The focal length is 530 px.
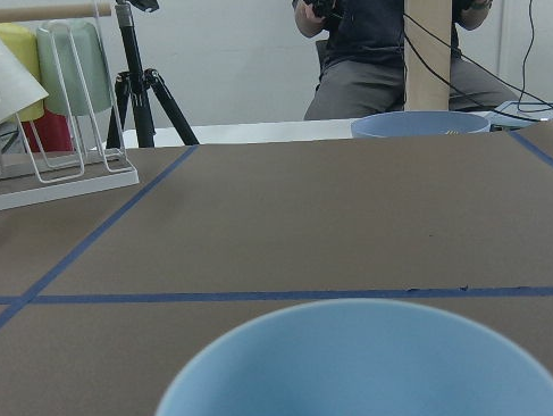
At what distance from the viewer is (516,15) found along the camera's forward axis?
230.1 centimetres

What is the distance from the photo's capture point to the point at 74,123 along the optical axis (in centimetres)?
55.3

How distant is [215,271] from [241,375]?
0.226 metres

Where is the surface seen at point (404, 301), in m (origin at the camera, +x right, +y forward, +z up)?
(0.074, 0.299, -0.054)

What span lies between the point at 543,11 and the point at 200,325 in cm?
250.7

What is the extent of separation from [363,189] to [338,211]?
0.194 feet

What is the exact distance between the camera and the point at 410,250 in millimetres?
354

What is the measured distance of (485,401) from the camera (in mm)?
121

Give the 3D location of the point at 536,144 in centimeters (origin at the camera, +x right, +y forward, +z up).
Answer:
(28.7, 57.3, 7.0)

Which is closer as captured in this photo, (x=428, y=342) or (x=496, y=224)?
(x=428, y=342)

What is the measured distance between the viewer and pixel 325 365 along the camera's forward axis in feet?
0.450

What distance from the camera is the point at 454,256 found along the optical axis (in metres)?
0.341

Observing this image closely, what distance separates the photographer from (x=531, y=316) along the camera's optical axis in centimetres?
26.7

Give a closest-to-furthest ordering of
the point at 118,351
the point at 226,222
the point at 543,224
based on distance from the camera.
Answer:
the point at 118,351 < the point at 543,224 < the point at 226,222

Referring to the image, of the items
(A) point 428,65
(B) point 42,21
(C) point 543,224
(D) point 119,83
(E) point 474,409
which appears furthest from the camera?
(A) point 428,65

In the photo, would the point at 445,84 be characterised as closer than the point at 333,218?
No

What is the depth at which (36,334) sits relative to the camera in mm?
296

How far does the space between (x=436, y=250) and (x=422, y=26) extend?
3.080 feet

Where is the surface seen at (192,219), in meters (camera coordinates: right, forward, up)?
(-0.070, 0.447, -0.010)

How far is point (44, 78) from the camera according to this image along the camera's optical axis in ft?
1.793

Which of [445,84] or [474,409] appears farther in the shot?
[445,84]

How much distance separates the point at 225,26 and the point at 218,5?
93mm

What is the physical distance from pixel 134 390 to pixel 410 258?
0.624ft
